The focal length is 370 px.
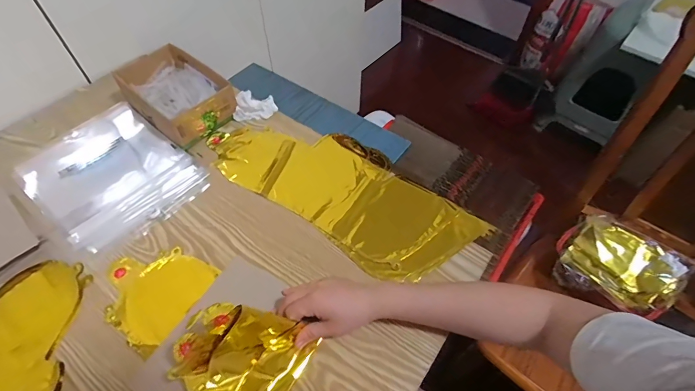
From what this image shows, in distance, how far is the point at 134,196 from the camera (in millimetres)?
594

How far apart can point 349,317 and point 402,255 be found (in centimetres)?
13.0

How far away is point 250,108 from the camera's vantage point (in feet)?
2.237

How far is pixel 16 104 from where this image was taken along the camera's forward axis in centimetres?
67.6

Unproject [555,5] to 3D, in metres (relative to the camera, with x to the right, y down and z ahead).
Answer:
(1.007, -0.919, 1.812)

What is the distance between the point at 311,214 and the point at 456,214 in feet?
0.723

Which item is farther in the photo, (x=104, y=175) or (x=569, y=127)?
(x=569, y=127)

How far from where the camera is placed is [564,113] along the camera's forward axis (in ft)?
5.921

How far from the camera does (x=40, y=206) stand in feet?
1.855

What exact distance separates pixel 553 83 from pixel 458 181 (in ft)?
3.790

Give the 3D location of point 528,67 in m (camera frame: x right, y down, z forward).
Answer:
(0.874, -0.618, 1.814)

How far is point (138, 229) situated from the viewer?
0.549 metres

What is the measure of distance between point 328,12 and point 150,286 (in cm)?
135.5

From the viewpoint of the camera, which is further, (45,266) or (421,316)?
(45,266)

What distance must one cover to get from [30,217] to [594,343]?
732mm

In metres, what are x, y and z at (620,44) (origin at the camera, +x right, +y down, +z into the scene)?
(1.075, -0.597, 1.477)

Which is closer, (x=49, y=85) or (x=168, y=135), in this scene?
(x=168, y=135)

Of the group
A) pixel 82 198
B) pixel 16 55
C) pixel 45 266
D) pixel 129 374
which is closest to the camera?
pixel 129 374

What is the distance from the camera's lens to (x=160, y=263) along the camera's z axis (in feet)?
1.706

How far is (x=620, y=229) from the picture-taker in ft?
2.993

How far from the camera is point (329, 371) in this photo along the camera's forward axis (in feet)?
1.452

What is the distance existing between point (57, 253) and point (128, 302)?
137 mm

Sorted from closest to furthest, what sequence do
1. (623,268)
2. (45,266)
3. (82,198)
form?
(45,266) → (82,198) → (623,268)
